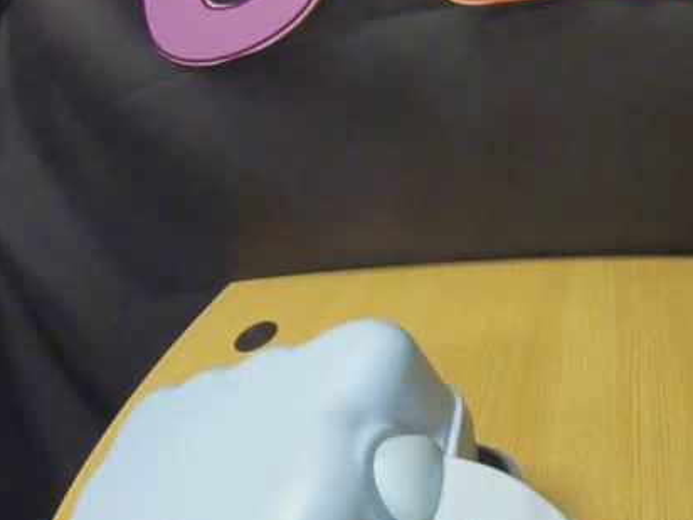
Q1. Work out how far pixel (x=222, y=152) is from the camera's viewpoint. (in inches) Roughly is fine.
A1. I'd say 27 in.

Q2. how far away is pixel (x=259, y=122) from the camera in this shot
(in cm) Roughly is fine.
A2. It's roughly 65 cm from the lens.

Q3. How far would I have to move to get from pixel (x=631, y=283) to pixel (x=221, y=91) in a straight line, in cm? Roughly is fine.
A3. Roughly 55 cm in a straight line.

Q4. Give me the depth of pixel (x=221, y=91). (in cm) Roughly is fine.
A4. It's 63 cm away.

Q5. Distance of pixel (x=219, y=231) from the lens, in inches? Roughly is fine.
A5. About 31 in from the camera.

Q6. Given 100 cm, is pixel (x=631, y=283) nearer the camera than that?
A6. yes

